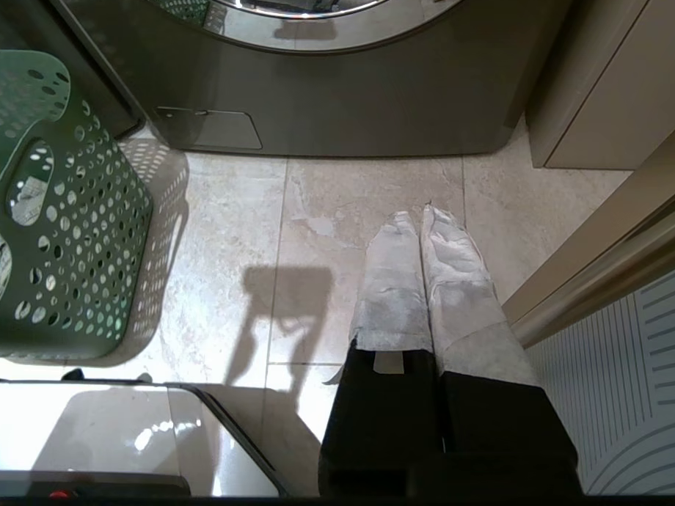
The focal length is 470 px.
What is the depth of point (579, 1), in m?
0.660
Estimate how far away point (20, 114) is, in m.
0.744
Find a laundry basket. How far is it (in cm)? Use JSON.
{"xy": [55, 171], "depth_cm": 59.8}
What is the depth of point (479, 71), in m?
0.701
